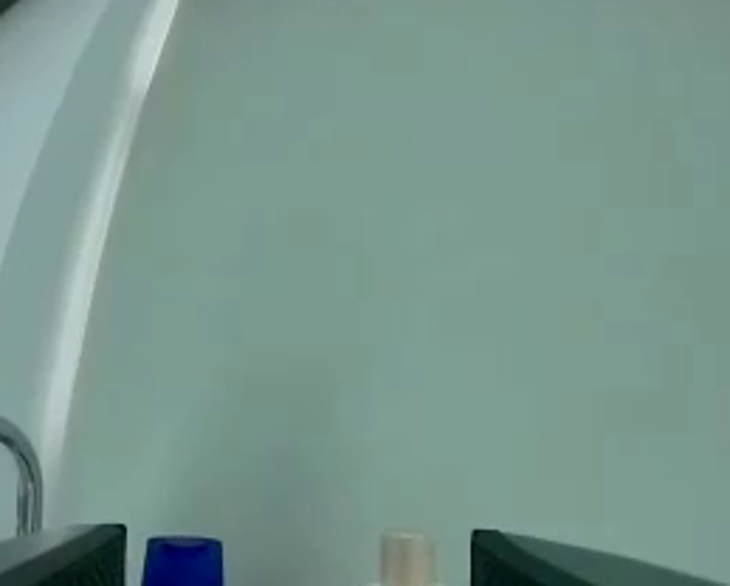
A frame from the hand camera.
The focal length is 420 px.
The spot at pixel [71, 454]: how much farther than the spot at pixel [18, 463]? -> about 260 mm
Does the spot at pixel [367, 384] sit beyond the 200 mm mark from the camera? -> yes
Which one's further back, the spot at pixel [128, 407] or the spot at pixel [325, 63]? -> the spot at pixel [325, 63]
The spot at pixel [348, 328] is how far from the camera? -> about 495 mm
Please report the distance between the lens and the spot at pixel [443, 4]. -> about 686 mm
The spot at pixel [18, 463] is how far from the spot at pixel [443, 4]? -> about 881 mm
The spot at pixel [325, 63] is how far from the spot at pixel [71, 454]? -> about 765 mm
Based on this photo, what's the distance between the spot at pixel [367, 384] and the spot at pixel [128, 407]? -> about 347 mm
